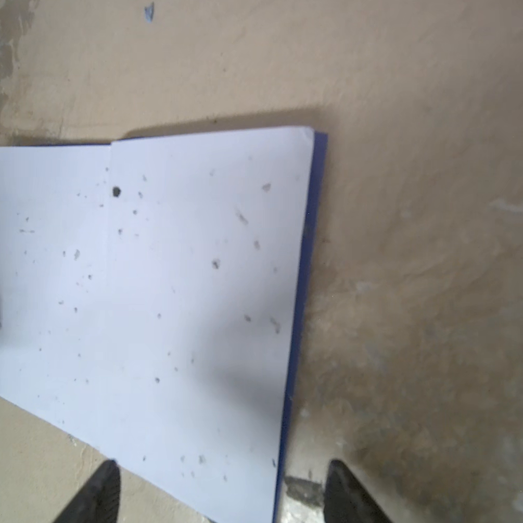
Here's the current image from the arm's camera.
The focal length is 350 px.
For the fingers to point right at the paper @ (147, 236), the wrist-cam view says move up.
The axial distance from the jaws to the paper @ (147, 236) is 7.2 centimeters.
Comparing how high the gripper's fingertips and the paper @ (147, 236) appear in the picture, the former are lower.
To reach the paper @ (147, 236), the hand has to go left.
